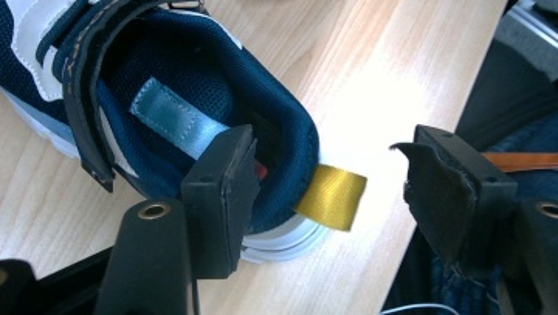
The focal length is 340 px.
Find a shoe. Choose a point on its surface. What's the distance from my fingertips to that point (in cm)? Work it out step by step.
Where the fingertips would meet: at (326, 145), depth ≈ 10.8 cm
Shoe: at (126, 75), depth ≈ 13.8 cm
Forward = object depth - fingertip depth = 13.8 - 10.8 = 3.0 cm
Right of the fingertips ≈ -8.1 cm
Down from the fingertips ≈ -3.0 cm
Straight-line distance = sqrt(forward^2 + right^2 + down^2) = sqrt(3.0^2 + (-8.1)^2 + (-3.0)^2) = 9.1 cm
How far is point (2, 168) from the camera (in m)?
0.184
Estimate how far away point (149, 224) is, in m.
0.069
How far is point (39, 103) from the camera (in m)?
0.151
